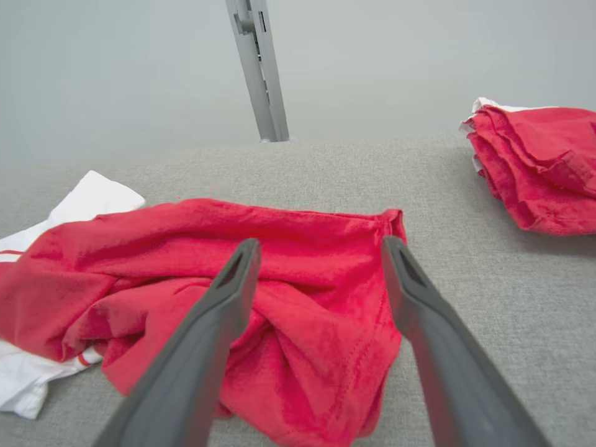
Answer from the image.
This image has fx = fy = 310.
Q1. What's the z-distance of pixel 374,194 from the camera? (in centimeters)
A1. Approximately 28.8 cm.

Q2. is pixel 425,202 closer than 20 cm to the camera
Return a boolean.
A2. False

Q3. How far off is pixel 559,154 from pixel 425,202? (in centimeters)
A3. Approximately 10.0 cm.

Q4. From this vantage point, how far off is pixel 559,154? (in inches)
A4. Approximately 7.7 in.

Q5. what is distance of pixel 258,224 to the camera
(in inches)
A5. Approximately 7.7 in.

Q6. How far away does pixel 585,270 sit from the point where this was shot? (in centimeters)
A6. Approximately 19.4 cm.

